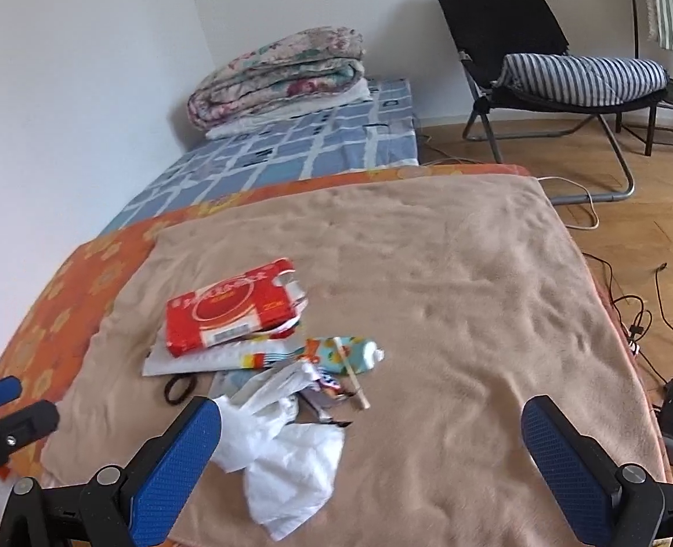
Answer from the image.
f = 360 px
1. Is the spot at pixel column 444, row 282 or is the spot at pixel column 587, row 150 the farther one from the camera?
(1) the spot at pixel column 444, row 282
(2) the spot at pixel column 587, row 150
(2)
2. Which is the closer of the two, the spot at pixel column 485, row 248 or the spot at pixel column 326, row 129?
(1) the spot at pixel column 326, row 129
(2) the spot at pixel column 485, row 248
(2)
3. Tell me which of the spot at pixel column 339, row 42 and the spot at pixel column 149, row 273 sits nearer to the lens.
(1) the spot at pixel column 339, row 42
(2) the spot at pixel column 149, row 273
(2)
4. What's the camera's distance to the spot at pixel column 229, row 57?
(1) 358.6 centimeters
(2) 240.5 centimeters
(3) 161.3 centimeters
(3)
